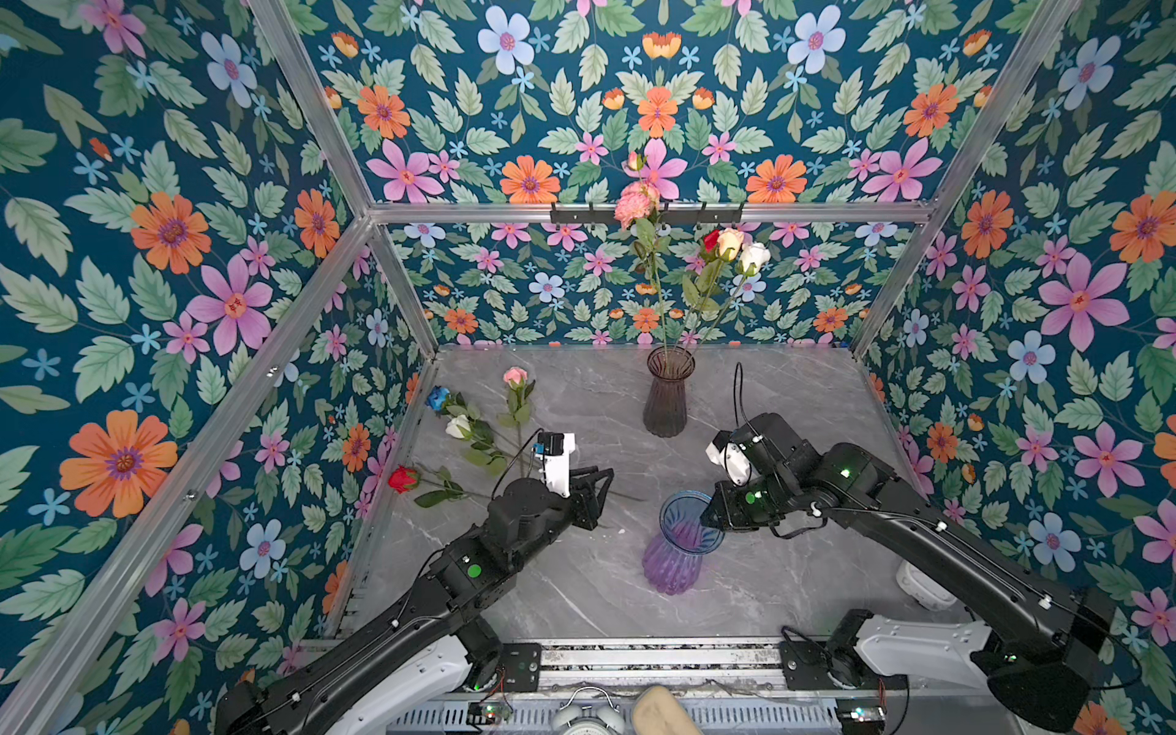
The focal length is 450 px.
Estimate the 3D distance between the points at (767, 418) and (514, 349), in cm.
84.7
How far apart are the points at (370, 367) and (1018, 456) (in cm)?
128.5
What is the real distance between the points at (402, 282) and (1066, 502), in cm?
135.7
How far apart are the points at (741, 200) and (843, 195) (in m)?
0.209
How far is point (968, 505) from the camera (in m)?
0.892
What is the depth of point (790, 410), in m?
1.099
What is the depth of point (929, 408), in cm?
100.4
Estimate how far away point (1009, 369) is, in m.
0.792
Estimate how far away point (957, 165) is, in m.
0.870
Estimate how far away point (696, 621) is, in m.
0.803
